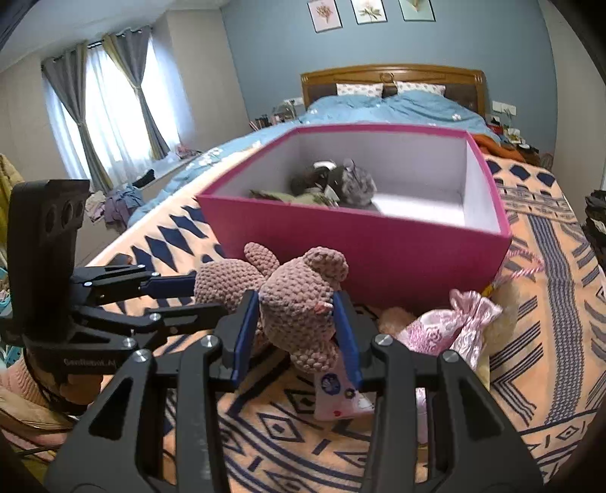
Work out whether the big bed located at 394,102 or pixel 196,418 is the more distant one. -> The big bed located at 394,102.
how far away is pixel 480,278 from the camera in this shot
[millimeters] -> Around 117 mm.
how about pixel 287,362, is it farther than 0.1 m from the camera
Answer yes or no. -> Yes.
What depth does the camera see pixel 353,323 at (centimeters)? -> Around 8 cm.
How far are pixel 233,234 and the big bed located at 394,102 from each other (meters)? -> Around 1.66 m.
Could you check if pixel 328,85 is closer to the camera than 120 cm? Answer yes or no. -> No.
